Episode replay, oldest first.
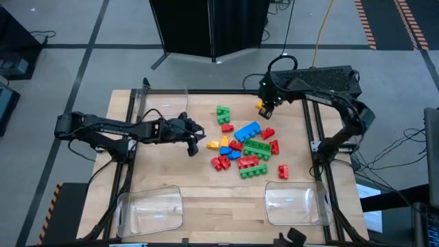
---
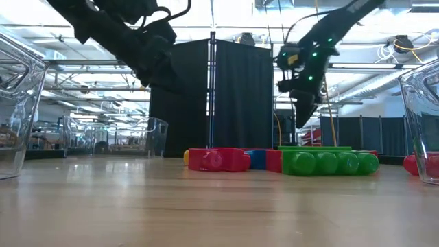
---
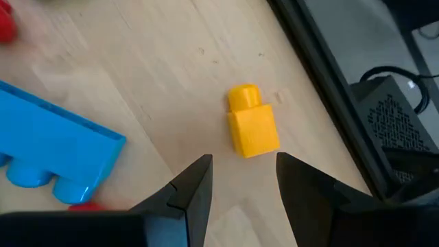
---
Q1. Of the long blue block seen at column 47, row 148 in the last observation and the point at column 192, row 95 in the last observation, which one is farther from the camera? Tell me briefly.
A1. The more distant is the point at column 192, row 95 in the last observation.

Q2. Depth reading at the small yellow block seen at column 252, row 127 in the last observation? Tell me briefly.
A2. About 17.9 cm.

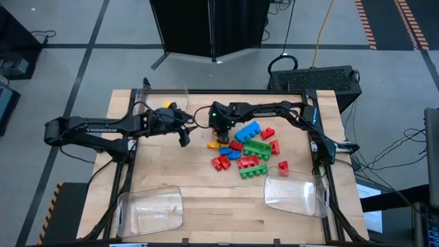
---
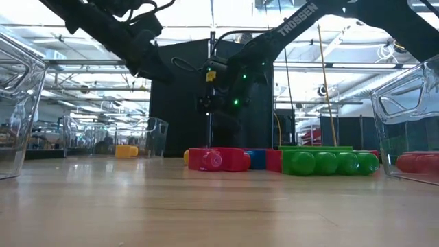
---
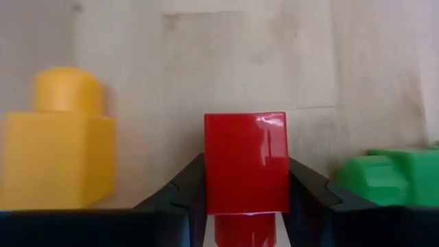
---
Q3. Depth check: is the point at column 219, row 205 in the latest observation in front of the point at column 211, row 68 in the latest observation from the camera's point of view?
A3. yes

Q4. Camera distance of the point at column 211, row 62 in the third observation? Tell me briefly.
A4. Estimated at 20.3 cm.

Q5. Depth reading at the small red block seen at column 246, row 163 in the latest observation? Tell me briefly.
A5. About 8.2 cm.

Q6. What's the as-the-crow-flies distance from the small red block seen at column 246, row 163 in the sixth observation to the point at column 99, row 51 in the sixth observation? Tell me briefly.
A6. 10.1 cm

